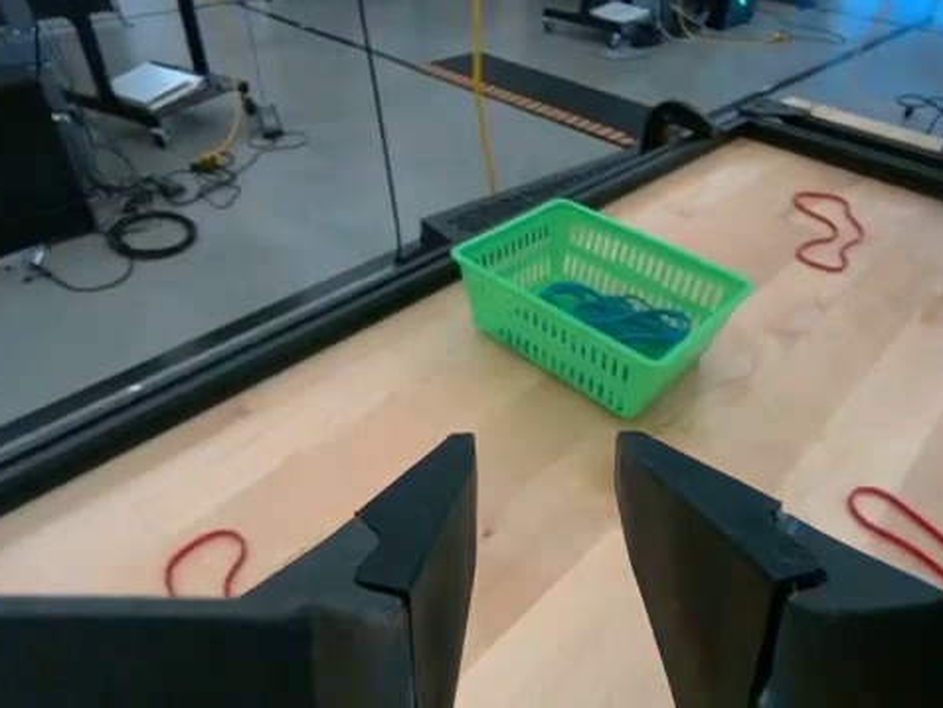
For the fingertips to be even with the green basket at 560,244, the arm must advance 36.5 cm.
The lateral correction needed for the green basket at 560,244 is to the right.
